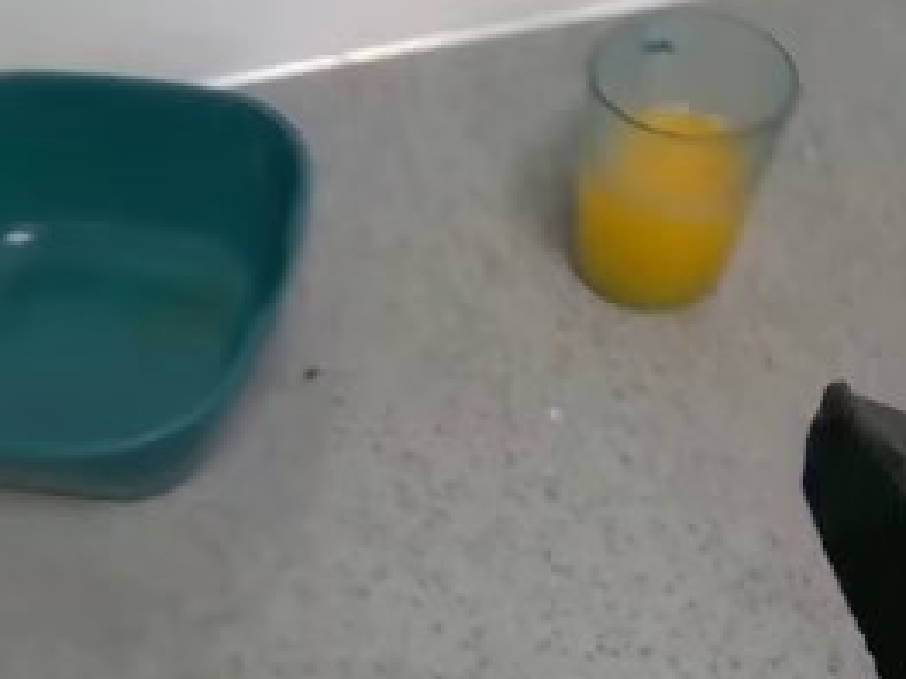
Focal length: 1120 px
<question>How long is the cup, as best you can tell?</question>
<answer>12.8 cm</answer>
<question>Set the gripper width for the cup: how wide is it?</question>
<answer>7.2 cm</answer>
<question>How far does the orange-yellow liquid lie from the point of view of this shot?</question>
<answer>46.1 cm</answer>
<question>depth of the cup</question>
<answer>48.9 cm</answer>
